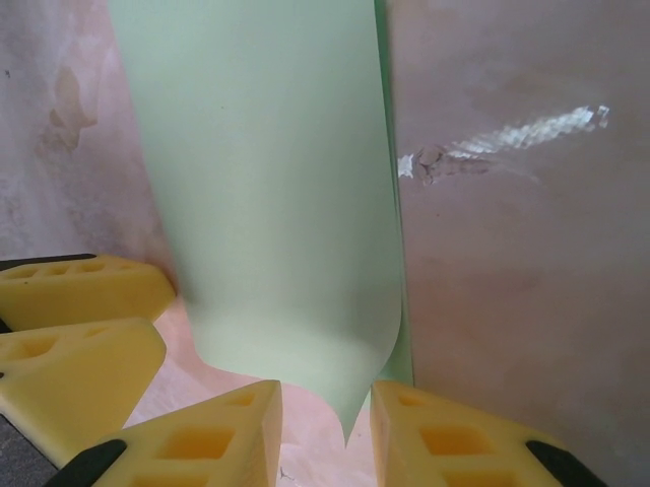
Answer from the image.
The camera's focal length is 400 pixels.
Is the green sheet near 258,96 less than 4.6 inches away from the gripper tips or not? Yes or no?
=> Yes.
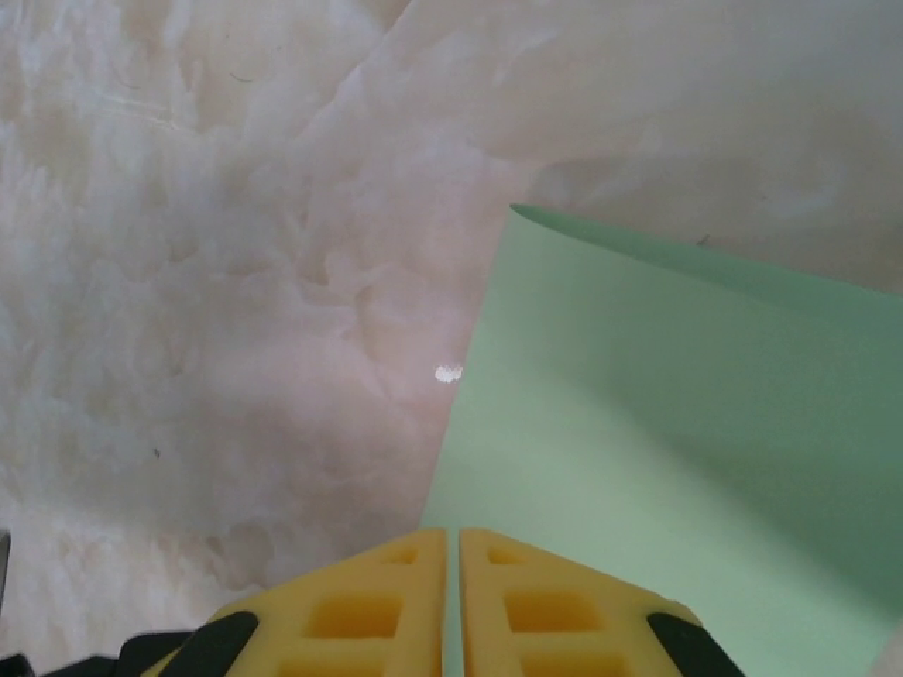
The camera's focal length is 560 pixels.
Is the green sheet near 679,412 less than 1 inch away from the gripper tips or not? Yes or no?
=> No.
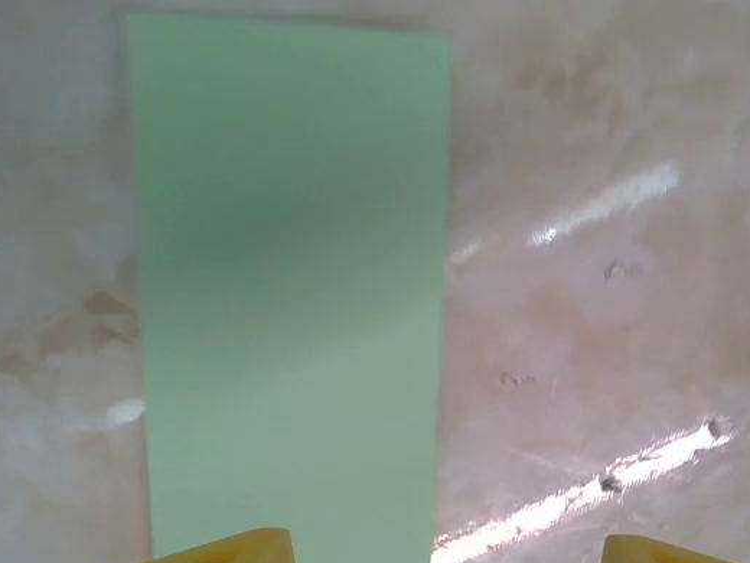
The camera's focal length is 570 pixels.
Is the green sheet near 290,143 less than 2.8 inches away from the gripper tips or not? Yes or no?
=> No.
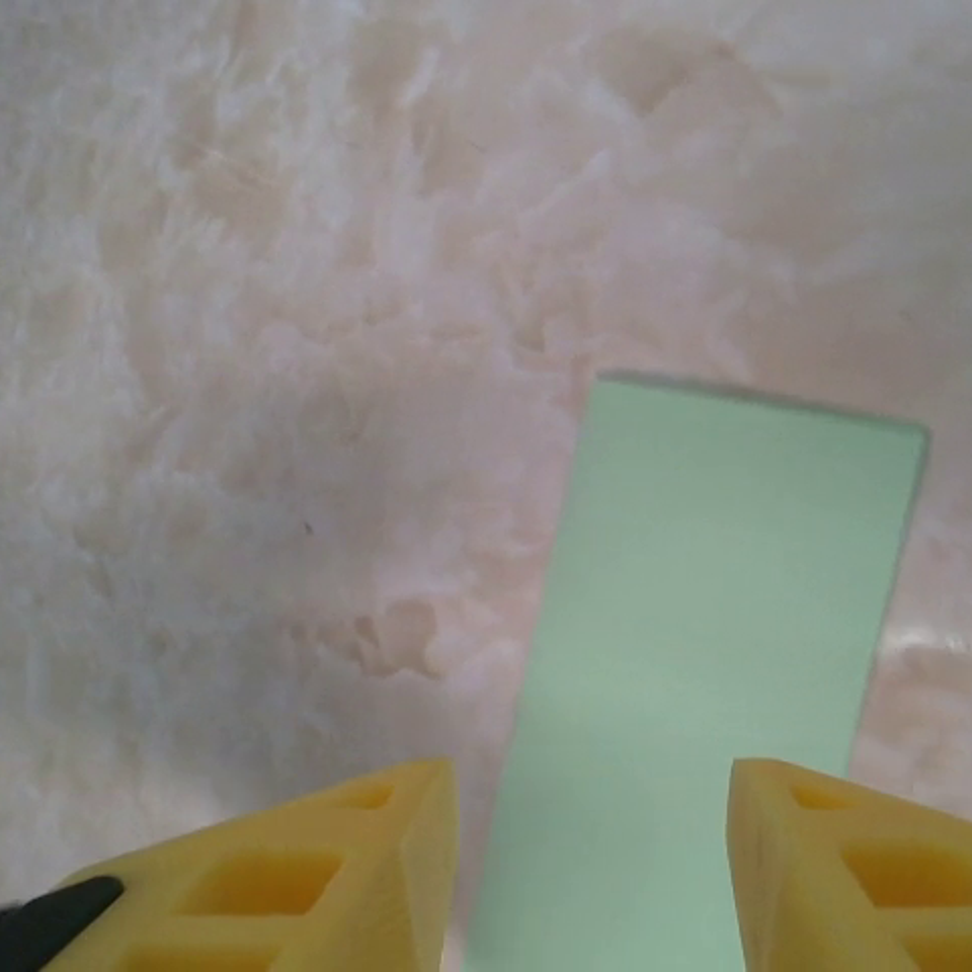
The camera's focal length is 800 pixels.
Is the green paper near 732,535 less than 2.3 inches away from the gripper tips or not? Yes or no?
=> No.
